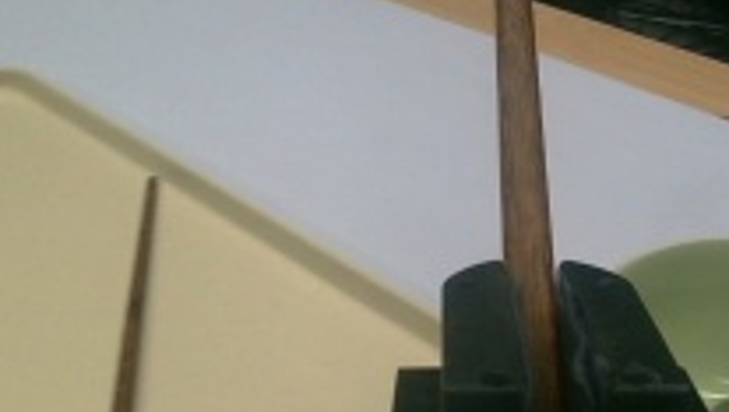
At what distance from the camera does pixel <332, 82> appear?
Roughly 0.477 m

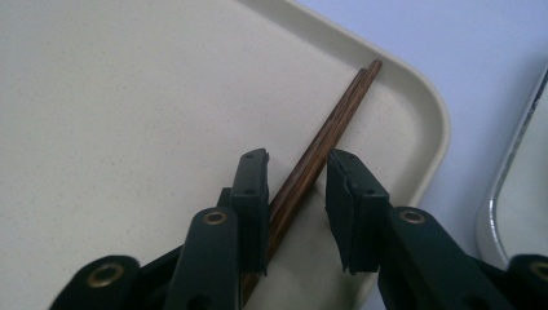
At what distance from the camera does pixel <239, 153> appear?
Roughly 0.119 m

